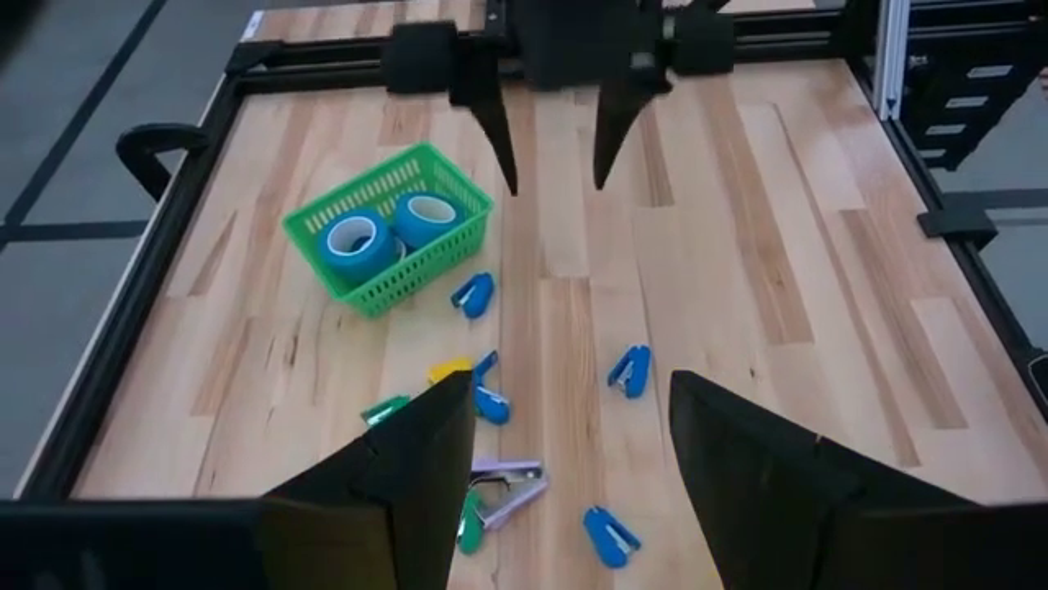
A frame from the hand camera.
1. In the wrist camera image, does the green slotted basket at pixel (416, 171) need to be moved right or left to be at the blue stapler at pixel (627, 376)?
Right
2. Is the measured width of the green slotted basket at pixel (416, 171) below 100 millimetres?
No
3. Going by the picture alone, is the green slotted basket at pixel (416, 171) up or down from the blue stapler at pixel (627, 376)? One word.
Up
